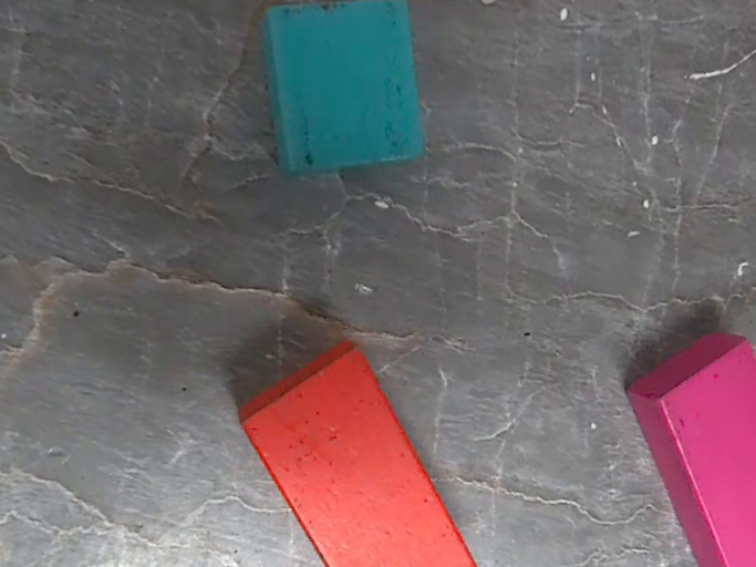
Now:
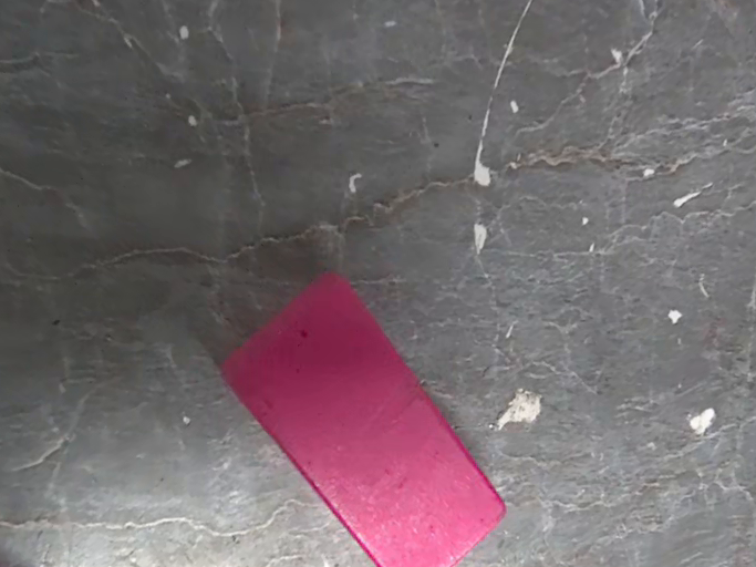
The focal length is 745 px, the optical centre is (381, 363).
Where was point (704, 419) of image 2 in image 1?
out of view
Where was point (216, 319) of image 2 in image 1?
[630, 353]
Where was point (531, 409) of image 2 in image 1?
out of view
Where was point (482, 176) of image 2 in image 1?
out of view
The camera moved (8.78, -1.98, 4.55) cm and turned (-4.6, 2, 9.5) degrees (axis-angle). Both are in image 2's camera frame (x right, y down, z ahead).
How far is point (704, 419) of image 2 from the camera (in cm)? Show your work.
Match in image 1: out of view, so can't triangulate
Depth by eye ≈ 18.7 cm
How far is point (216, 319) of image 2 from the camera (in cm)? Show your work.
Match in image 1: (630, 353)
Lens distortion: small
Corrected for the turn = (630, 353) rotated by (4.6, -2, -9.5) degrees = (593, 255)
Shift in x = 593 - 216 = 377 px
Pixels from centre = 593 - 381 = 212 px
Depth = (focal length · move right - pixels from centre · move ahead) / shift = (745 · 8.78 - 212 · 4.55) / 377 = (6541.1 - 964.6) / 377 = 5576.5 / 377 = 14.8 cm
